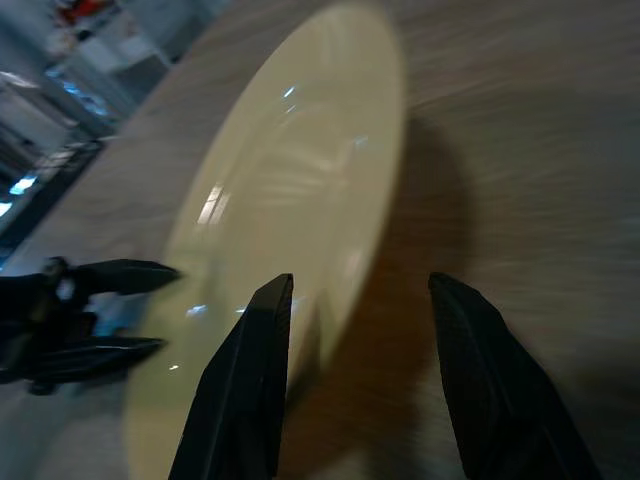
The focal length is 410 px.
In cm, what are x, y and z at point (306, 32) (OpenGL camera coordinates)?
(-0.6, 9.3, -18.9)

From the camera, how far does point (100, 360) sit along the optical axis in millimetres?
200

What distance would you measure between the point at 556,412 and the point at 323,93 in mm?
159

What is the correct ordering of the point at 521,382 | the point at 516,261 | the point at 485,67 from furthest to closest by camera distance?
the point at 485,67
the point at 516,261
the point at 521,382

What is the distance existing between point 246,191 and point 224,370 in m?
0.170

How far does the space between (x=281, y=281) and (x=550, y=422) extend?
0.058 m

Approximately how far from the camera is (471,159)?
17.0 cm

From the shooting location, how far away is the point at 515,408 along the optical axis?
0.065 m

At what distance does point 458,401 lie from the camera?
0.083 meters

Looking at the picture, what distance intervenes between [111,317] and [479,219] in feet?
0.777

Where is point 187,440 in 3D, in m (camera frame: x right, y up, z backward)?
(-0.021, -0.032, -0.063)

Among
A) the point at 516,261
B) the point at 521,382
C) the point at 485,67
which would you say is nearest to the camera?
the point at 521,382

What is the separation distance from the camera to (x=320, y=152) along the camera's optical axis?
7.44 inches

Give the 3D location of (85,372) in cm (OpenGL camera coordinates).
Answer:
(-11.7, -7.0, -20.2)

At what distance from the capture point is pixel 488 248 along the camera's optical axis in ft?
0.468

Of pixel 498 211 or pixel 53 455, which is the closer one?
pixel 498 211

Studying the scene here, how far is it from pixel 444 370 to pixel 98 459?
0.659 feet

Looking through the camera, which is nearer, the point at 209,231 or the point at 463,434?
the point at 463,434

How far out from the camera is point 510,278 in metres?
0.133

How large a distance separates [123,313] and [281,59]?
18.6 centimetres

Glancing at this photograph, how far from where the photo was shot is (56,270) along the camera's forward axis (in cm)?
24.5

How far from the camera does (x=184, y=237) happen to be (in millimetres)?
251

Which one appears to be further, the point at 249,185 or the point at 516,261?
the point at 249,185
